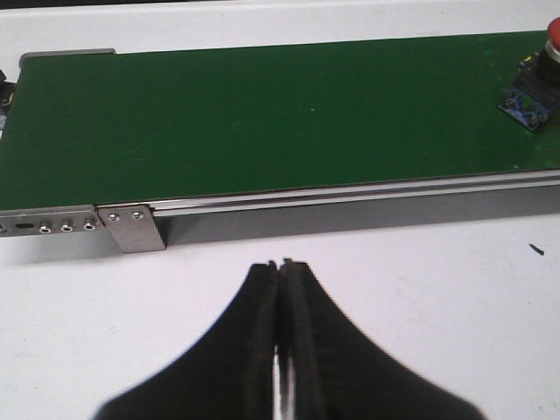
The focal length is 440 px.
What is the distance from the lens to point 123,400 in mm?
57

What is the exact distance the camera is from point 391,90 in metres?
0.356

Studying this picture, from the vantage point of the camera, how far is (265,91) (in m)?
0.353

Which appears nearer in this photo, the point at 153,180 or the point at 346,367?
the point at 346,367

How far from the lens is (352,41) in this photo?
1.257 ft

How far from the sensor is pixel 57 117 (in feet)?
1.097

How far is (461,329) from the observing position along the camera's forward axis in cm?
33.0

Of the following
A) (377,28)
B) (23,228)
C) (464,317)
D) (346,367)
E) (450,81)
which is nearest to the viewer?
(346,367)

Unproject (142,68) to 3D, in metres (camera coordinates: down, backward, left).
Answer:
(-0.118, -0.362, 0.115)

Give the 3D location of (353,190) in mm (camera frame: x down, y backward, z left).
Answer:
(-14, -311, -52)

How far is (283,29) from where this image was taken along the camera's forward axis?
0.496 m

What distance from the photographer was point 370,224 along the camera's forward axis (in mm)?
373

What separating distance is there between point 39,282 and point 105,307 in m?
0.057

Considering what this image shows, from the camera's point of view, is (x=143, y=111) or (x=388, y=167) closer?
(x=388, y=167)

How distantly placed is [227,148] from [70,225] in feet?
0.391

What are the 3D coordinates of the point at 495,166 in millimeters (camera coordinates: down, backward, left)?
(-32, -319, -156)

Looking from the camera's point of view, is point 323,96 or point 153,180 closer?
point 153,180

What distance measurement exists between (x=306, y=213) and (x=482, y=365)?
6.73 inches

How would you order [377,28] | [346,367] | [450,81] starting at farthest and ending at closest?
[377,28] > [450,81] > [346,367]

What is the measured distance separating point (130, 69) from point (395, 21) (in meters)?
0.313

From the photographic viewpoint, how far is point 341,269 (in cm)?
35.2

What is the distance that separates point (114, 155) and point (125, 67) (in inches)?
3.61

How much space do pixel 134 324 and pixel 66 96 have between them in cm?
18.5
